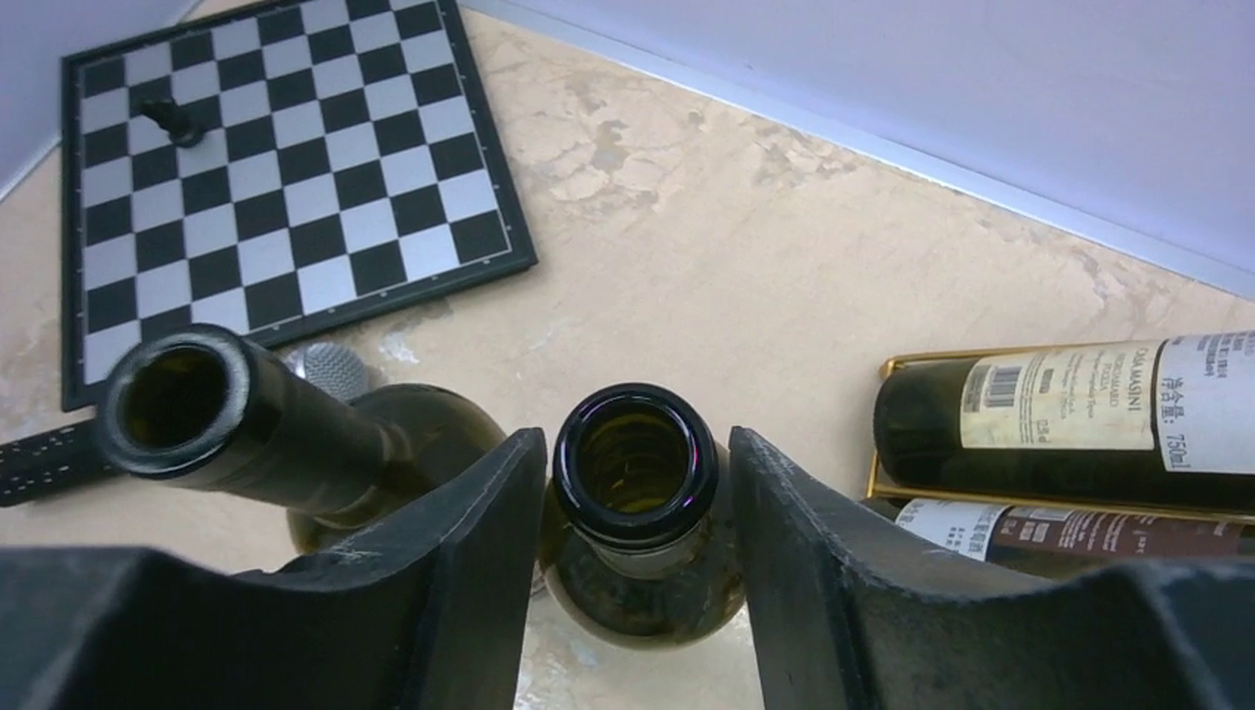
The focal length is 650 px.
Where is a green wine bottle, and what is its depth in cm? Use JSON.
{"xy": [1091, 422], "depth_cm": 27.1}
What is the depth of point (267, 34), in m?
0.511
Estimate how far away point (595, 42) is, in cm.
52.6
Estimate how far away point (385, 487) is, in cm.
17.3
